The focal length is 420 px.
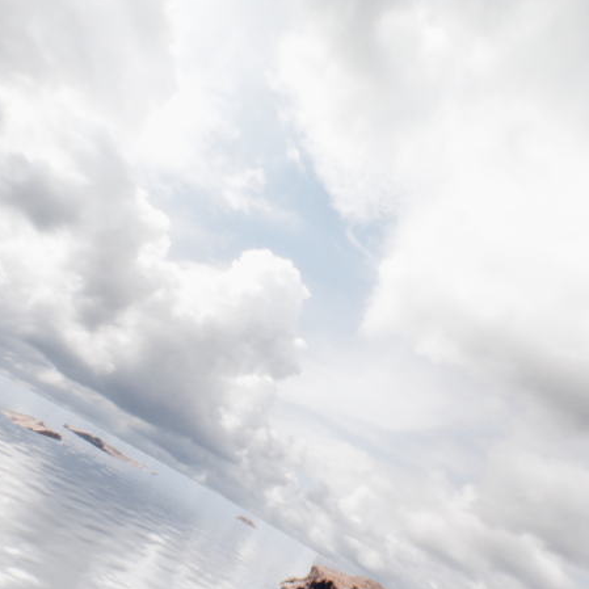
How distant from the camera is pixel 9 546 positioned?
2326 inches

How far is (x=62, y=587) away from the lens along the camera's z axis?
180ft

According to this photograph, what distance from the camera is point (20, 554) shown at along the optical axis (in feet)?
191

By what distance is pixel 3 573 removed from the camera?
50514 millimetres

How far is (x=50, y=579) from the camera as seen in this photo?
55.5 meters
